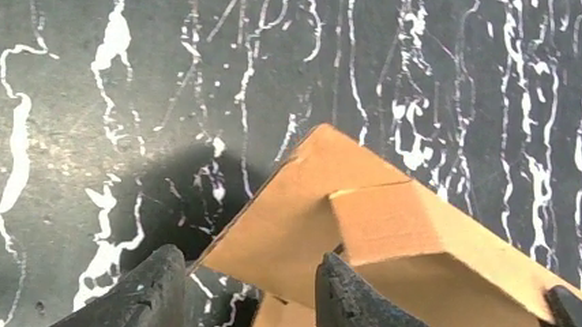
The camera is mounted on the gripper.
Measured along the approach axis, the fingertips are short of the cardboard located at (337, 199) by 72 mm.
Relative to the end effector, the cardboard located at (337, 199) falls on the right.
